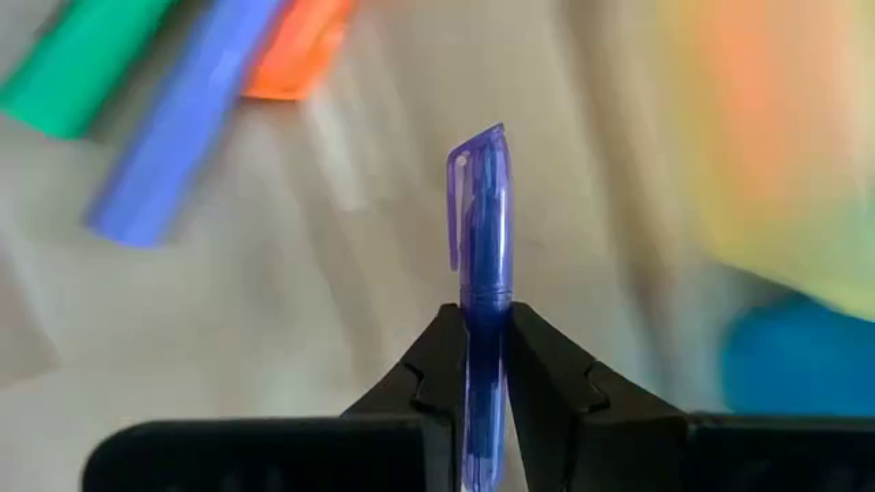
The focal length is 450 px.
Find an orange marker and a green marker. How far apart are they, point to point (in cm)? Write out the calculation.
Orange marker: at (298, 56), depth ≈ 12.2 cm
Green marker: at (56, 90), depth ≈ 10.9 cm
Gap in the image plane ≈ 5.8 cm
Depth gap = 12.2 - 10.9 = 1.3 cm
Total distance = √(gap in the image plane² + depth gap²) = √(5.8² + 1.3²) = 5.9 cm
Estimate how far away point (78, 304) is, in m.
0.131
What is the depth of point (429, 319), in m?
0.147
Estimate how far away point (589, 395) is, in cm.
6.3
